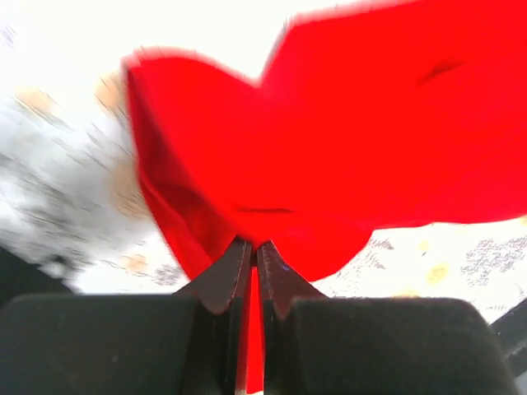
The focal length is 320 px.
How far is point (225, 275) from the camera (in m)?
0.092
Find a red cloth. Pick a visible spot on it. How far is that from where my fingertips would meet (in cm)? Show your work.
Where the fingertips would meet: at (254, 239), depth ≈ 14.9 cm
Red cloth: at (383, 117), depth ≈ 19.6 cm
Forward = object depth − fingertip depth = 19.6 − 14.9 = 4.7 cm
Right of the fingertips ≈ 7.8 cm
Down from the fingertips ≈ -6.9 cm
Straight-line distance = √(forward² + right² + down²) = √(4.7² + 7.8² + (-6.9)²) = 11.4 cm
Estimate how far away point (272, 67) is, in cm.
17.7
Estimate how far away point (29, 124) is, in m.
0.162
